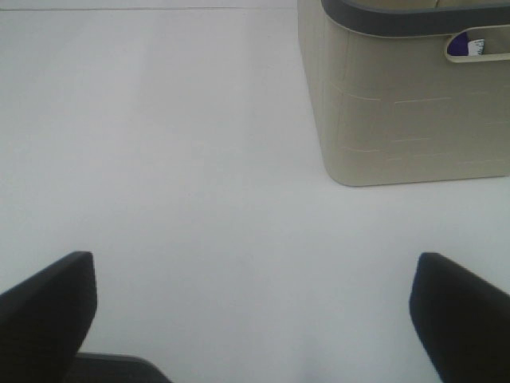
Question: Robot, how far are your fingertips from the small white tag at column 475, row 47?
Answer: 27.5 cm

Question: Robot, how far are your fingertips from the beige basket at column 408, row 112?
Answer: 27.8 cm

